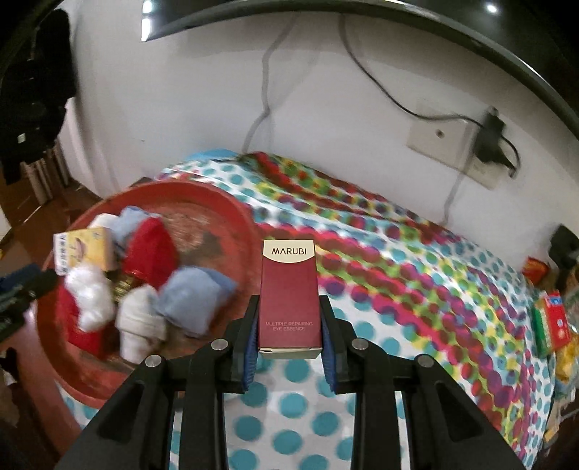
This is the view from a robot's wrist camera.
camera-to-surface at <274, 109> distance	0.348 m
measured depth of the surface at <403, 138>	0.284 m
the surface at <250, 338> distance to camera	0.083 m
